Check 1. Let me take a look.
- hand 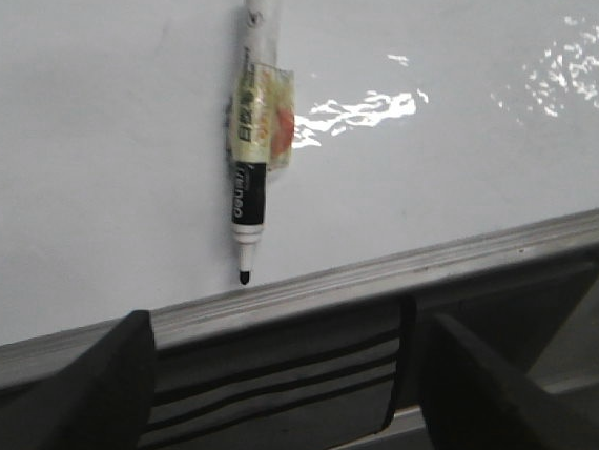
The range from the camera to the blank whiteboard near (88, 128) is 23 cm.
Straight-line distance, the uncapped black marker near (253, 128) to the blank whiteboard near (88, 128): 8 cm.
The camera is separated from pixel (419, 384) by 12 cm.
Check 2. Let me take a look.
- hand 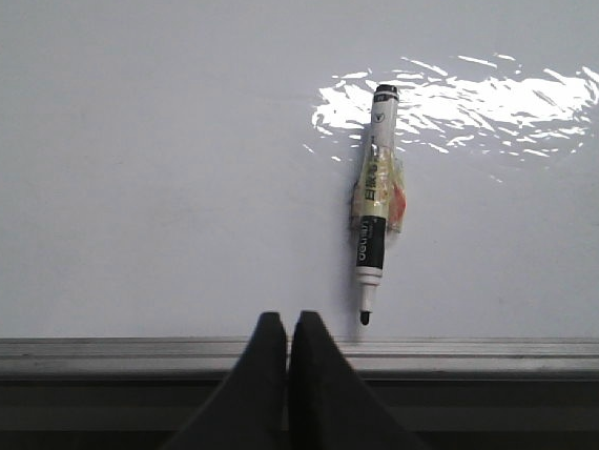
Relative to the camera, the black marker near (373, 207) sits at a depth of 28 cm.
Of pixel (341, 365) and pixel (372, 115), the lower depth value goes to pixel (341, 365).
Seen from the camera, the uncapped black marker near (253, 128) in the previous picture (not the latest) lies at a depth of 21 cm.
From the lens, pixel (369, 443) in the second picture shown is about 7 cm away.
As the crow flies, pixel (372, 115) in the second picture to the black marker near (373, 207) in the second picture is 6 cm.
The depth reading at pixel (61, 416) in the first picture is 7 cm.
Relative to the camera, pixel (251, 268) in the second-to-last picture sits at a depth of 24 cm.
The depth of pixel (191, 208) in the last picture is 31 cm.
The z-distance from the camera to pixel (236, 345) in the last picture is 28 cm.
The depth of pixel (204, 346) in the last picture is 28 cm.
